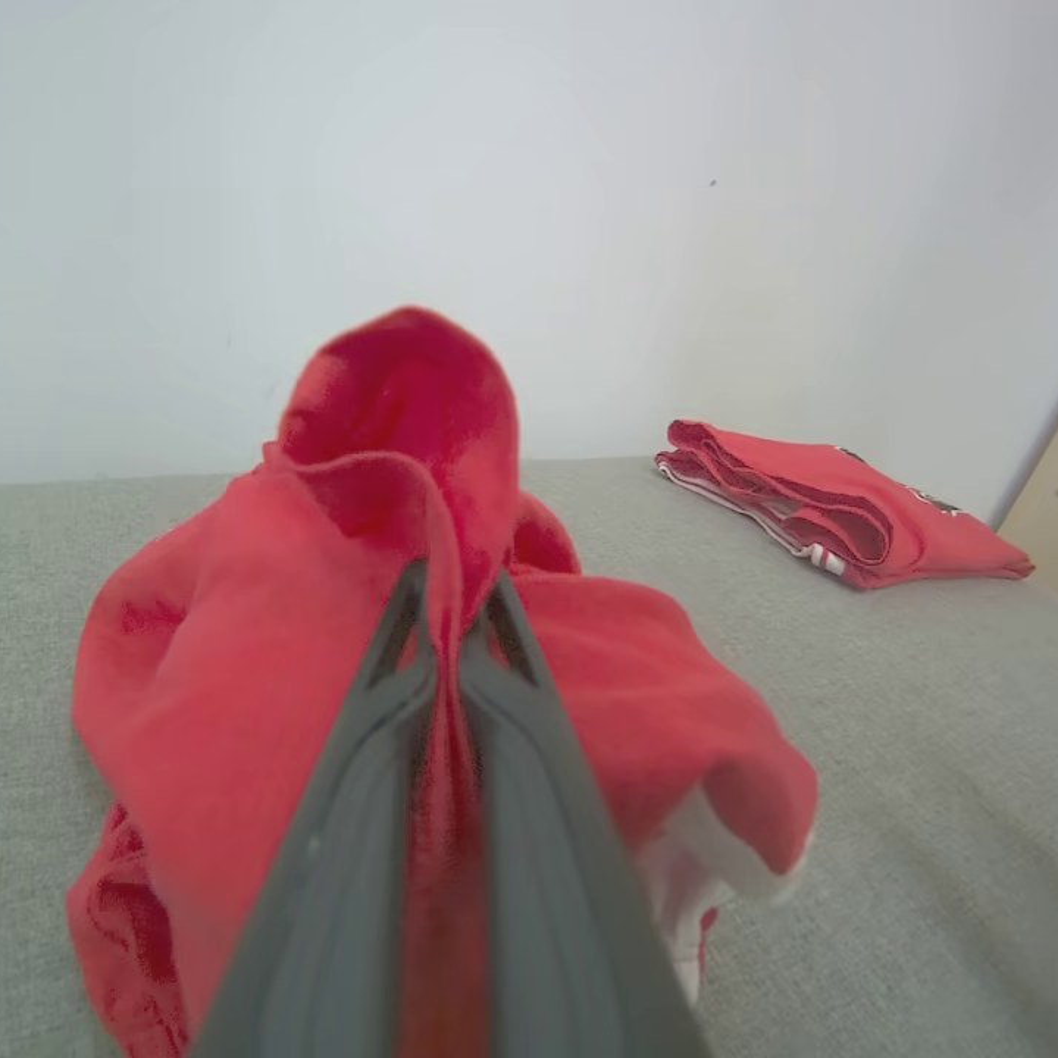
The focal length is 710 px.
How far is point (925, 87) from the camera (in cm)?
66.9
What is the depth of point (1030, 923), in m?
0.22
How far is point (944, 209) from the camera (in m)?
0.76
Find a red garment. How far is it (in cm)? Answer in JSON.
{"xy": [879, 534], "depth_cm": 37.7}
